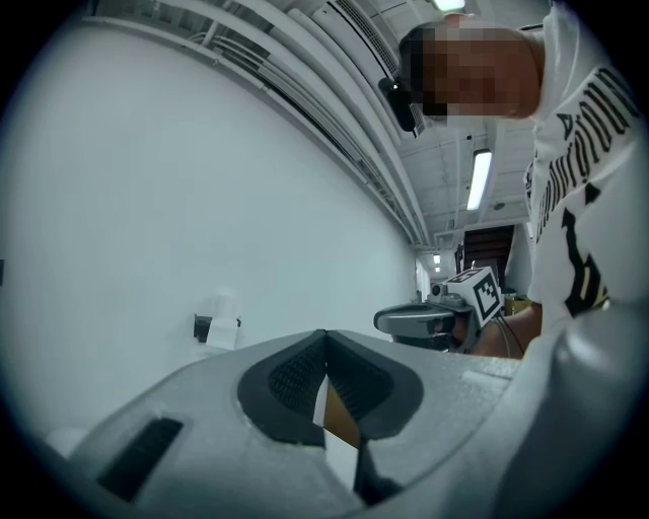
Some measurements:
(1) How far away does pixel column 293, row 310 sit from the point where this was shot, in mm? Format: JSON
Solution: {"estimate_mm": 861}
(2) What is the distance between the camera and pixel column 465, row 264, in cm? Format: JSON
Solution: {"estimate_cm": 306.4}
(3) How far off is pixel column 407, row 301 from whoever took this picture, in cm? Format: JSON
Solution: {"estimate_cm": 294.9}
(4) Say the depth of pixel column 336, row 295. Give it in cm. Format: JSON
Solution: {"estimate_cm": 117.6}
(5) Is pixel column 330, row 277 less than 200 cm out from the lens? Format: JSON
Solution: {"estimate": true}
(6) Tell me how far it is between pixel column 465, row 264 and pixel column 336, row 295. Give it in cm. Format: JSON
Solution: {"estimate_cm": 395.0}
